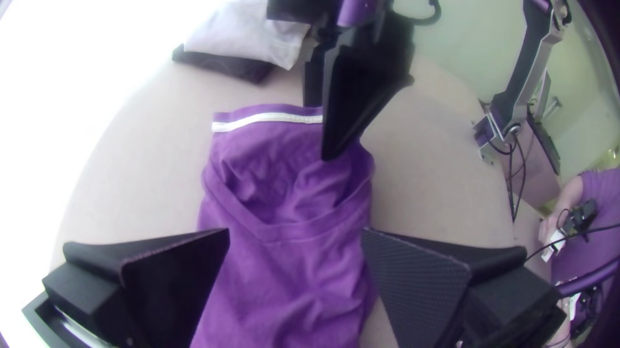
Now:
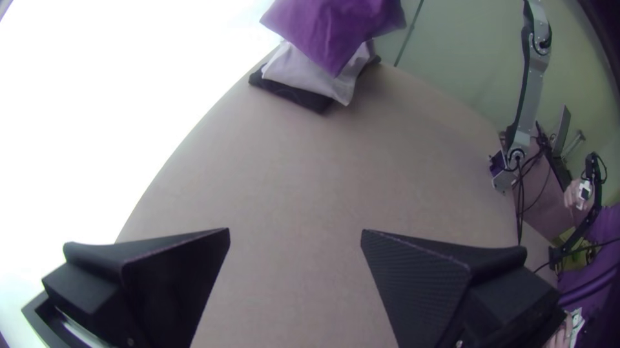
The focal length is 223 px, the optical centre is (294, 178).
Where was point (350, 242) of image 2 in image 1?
hidden
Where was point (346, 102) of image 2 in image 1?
[288, 66]
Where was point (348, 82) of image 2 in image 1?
[290, 42]
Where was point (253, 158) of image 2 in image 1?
[170, 152]
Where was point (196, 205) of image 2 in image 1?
[111, 224]
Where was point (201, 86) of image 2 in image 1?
[123, 73]
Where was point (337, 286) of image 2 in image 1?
hidden
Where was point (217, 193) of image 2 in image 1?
[131, 204]
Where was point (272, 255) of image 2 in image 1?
hidden
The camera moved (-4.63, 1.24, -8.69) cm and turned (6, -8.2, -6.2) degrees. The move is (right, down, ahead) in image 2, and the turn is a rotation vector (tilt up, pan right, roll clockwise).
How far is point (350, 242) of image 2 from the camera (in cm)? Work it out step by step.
In image 1: hidden, so can't triangulate
Depth ≈ 29.3 cm
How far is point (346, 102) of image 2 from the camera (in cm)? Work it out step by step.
In image 1: (288, 66)
Lens distortion: too large to triangulate
Depth ≈ 38.7 cm
